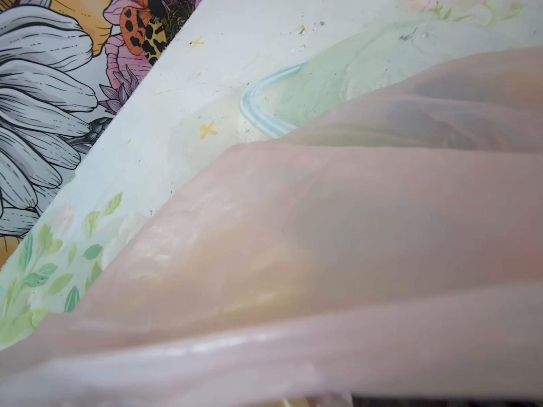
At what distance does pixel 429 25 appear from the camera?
0.706ft

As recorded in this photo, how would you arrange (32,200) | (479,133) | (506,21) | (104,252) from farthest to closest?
(32,200) > (104,252) > (506,21) > (479,133)

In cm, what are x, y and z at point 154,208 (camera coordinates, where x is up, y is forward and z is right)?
(-0.5, 22.8, -12.3)

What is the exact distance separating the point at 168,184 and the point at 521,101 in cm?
28.2

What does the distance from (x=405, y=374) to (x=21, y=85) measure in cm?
45.0

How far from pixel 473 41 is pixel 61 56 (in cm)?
43.8

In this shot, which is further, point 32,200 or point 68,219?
point 32,200

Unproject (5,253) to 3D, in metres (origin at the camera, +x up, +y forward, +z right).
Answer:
(-0.072, 0.310, -0.410)

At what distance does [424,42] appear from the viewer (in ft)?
0.691

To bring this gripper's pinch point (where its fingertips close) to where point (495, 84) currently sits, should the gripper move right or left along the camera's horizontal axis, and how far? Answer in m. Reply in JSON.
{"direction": "right", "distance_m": 0.163}

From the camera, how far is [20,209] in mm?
303

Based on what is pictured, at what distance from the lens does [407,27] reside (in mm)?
221

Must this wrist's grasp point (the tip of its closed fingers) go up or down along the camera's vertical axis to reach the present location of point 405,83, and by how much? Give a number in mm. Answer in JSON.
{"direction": "up", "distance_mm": 143}

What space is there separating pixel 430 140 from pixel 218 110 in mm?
193

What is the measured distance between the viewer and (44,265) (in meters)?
0.245

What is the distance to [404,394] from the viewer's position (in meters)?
0.063

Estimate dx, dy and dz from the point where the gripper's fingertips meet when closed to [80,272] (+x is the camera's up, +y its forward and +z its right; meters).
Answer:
(-0.015, 0.136, -0.199)

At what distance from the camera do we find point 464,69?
0.188m

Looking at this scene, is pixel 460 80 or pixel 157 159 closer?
pixel 460 80

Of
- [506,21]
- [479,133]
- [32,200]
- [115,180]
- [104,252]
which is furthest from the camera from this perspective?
[32,200]

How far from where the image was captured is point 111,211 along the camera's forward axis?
0.243 metres

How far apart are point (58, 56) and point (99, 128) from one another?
9.5 cm

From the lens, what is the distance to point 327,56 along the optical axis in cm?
23.4

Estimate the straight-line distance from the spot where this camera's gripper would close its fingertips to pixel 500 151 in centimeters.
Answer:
18.8

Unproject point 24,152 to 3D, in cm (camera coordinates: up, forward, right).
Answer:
(6.6, 28.5, -33.8)

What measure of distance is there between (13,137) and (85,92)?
0.348 ft

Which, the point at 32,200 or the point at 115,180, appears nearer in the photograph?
the point at 115,180
